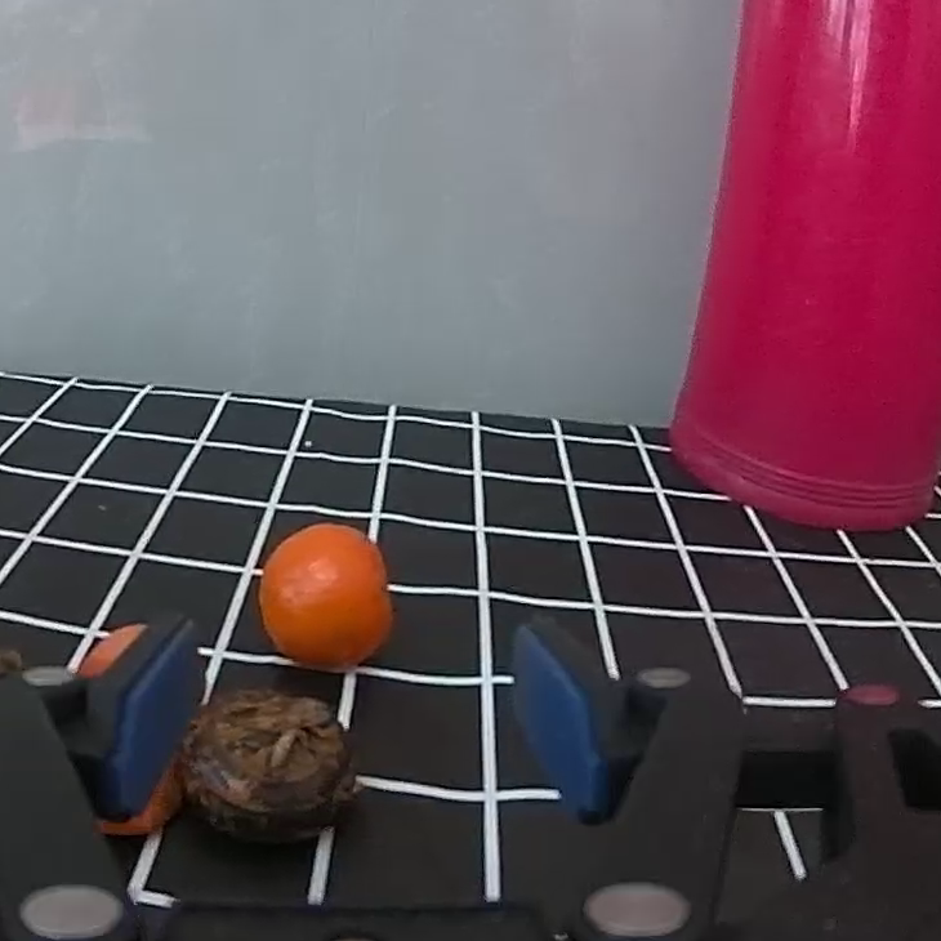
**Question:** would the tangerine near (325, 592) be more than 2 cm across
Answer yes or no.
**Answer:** Yes

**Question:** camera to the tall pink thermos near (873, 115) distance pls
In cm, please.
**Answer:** 33.4 cm

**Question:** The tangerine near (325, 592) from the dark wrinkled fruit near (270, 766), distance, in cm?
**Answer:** 6.4 cm

